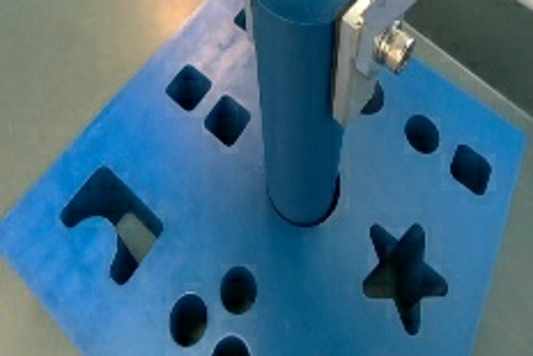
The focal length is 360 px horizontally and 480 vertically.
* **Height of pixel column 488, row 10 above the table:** 0.047 m
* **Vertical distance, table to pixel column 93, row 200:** 0.035 m
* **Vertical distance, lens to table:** 0.233 m
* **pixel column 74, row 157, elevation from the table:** 0.049 m
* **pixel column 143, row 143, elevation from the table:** 0.048 m
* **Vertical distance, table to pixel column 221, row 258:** 0.049 m
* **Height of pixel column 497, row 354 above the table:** 0.000 m
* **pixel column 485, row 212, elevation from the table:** 0.048 m
